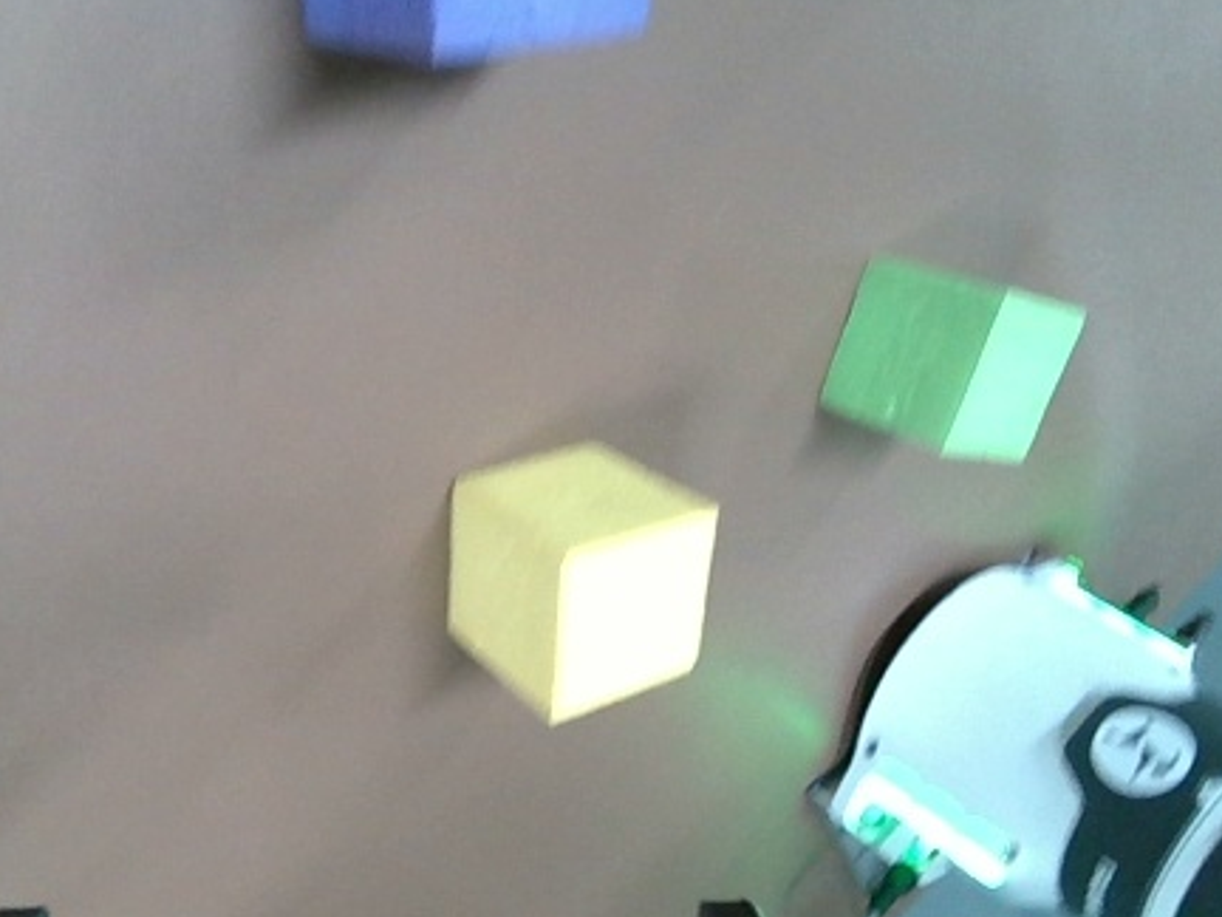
the yellow block at pixel [578, 550], width
Round it. Reply in plain English.
=> I'd estimate 3 inches.
Report the depth value at the green cube at pixel [949, 360]. Round it. Reply in plain English.
=> Its depth is about 16 inches.
Set the gripper width for the green cube at pixel [949, 360]: how wide is it? Round it. Reply in plain English.
=> About 3 inches, judging by the image.
